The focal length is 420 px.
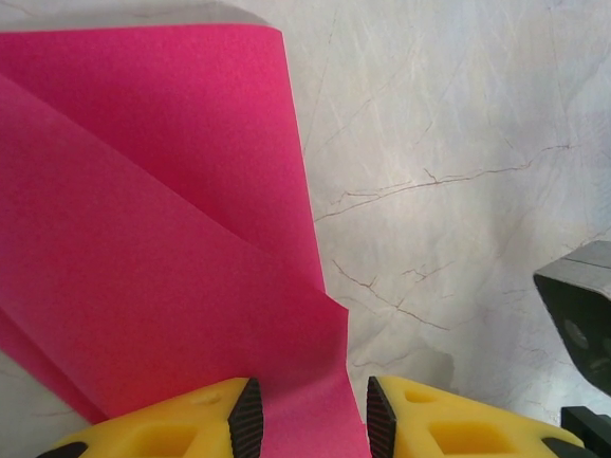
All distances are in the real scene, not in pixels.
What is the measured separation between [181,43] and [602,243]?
5.01 inches

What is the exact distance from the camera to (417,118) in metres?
0.118

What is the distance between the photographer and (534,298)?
179 mm

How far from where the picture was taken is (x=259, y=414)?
0.301ft

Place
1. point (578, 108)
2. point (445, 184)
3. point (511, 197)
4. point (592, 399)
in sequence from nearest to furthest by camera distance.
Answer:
1. point (445, 184)
2. point (511, 197)
3. point (578, 108)
4. point (592, 399)

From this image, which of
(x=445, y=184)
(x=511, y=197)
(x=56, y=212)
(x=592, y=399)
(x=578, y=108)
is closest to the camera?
(x=56, y=212)

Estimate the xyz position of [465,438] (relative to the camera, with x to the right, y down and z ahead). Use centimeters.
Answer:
(2.8, 3.6, 7.0)

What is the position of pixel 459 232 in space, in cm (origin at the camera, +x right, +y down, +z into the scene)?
(5.1, 0.1, 13.8)

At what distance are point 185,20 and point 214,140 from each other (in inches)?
0.86

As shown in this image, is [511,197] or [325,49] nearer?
[325,49]

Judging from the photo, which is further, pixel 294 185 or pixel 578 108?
pixel 578 108

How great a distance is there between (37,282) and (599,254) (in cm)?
13.7

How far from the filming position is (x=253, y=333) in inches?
3.44

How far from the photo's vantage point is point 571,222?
19.4 centimetres

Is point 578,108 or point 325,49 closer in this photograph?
point 325,49

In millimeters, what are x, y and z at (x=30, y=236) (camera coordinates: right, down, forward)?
(-41, 1, 62)

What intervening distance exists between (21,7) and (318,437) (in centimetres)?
10.5

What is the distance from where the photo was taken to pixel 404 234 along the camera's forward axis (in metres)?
0.120

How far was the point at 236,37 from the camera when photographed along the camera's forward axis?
77mm

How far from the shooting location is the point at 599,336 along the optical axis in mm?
110

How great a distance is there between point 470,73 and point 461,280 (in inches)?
2.66

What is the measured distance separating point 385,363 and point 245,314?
0.055 m

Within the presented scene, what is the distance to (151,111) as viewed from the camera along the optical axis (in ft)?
0.231
